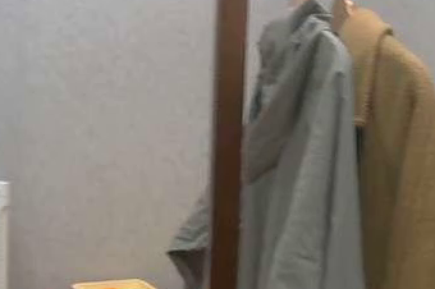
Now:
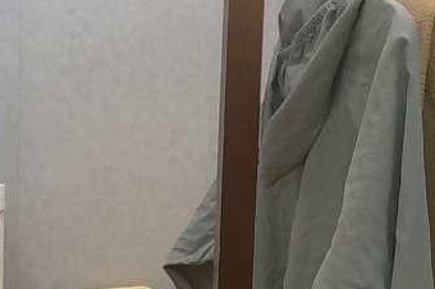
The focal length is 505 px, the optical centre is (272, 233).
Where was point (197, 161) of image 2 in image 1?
[189, 160]
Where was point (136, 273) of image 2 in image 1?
[130, 266]
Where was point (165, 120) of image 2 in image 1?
[158, 121]
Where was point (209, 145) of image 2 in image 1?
[200, 144]
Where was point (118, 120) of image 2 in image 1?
[113, 121]
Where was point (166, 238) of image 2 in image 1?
[159, 232]
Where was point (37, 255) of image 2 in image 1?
[37, 248]
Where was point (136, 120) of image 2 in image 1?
[130, 121]
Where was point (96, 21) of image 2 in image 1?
[92, 26]
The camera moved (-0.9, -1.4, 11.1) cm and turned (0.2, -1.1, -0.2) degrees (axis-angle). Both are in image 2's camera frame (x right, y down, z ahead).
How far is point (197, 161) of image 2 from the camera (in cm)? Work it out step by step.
Match in image 1: (189, 160)
Lens distortion: small
Corrected for the turn = (189, 160) rotated by (-0.2, 1.1, 0.2) degrees = (199, 162)
Disparity in x = 199 - 197 = 2 px, too small to triangulate
Depth by eye ~ 209.9 cm
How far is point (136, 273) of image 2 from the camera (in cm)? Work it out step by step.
Match in image 1: (130, 266)
Lens distortion: small
Corrected for the turn = (130, 266) rotated by (-0.2, 1.1, 0.2) degrees = (140, 267)
Disparity in y = 267 - 273 = -6 px, too small to triangulate
Depth by eye ~ 201.4 cm
